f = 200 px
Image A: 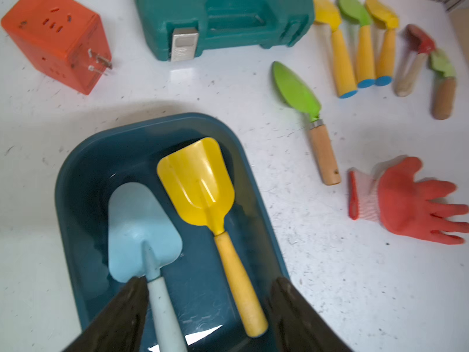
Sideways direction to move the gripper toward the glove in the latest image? right
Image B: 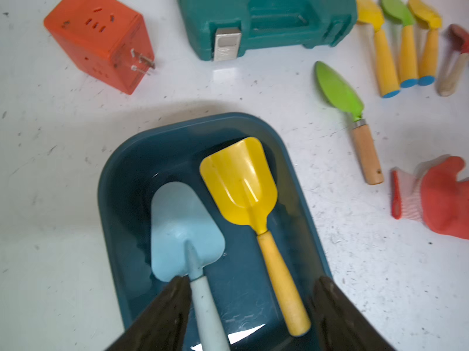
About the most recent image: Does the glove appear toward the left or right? right
